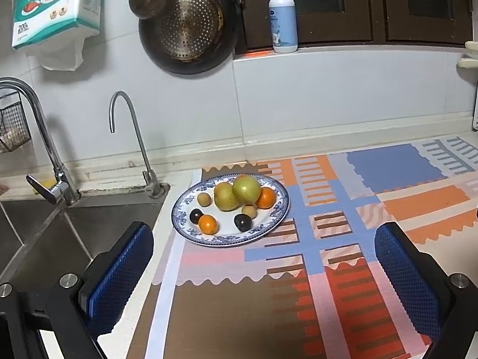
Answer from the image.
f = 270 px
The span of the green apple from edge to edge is 48 mm.
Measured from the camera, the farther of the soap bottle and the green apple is the soap bottle.
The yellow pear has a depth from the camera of 462 mm.
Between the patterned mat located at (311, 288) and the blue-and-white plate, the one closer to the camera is the patterned mat.
